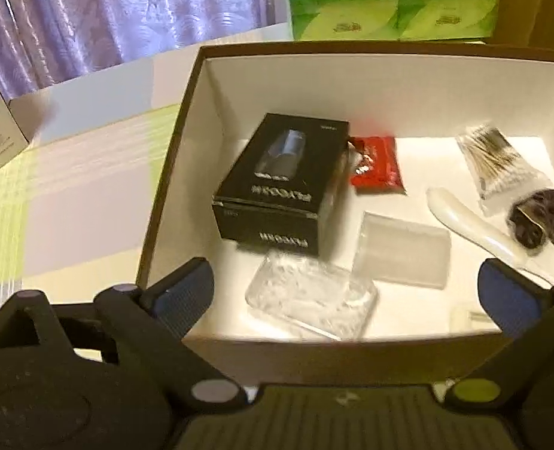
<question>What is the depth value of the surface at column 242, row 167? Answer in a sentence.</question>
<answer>Along the camera's viewing axis, the surface at column 242, row 167 is 34.6 centimetres out.</answer>
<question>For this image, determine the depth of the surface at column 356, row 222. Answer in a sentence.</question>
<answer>The depth of the surface at column 356, row 222 is 37.1 centimetres.</answer>
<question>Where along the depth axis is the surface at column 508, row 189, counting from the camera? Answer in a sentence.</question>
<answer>Along the camera's viewing axis, the surface at column 508, row 189 is 36.5 centimetres out.</answer>
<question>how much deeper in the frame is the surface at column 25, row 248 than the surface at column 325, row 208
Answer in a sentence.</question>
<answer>The additional distance from the camera to the surface at column 25, row 248, beyond the surface at column 325, row 208, is 6.8 centimetres.</answer>
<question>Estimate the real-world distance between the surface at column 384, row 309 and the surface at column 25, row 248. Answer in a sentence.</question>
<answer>From the surface at column 384, row 309 to the surface at column 25, row 248 it is 34.0 centimetres.</answer>
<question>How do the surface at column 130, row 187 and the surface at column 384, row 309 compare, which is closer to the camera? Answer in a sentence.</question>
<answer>The nearer to the camera, of the surface at column 130, row 187 and the surface at column 384, row 309, is the surface at column 384, row 309.</answer>
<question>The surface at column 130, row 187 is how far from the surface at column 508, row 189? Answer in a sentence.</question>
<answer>The Euclidean distance from the surface at column 508, row 189 to the surface at column 130, row 187 measures 36.0 centimetres.</answer>
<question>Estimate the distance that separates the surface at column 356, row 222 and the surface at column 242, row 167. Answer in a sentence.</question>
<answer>The surface at column 356, row 222 and the surface at column 242, row 167 sit about 10.5 centimetres from each other.</answer>
